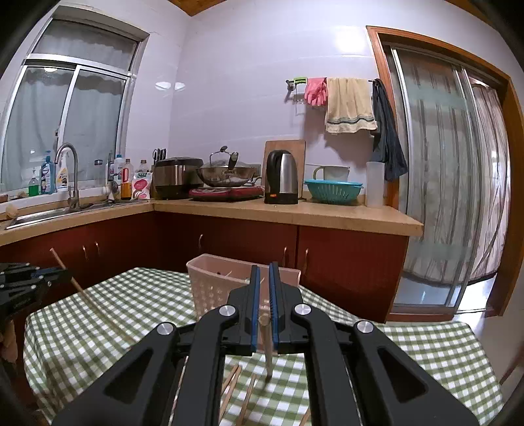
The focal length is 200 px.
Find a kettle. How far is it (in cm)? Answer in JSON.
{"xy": [281, 166], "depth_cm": 78.4}
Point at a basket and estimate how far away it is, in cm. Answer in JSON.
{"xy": [324, 191], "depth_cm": 86.3}
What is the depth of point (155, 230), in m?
0.924
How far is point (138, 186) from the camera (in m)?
1.059
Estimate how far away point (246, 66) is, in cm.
115.7
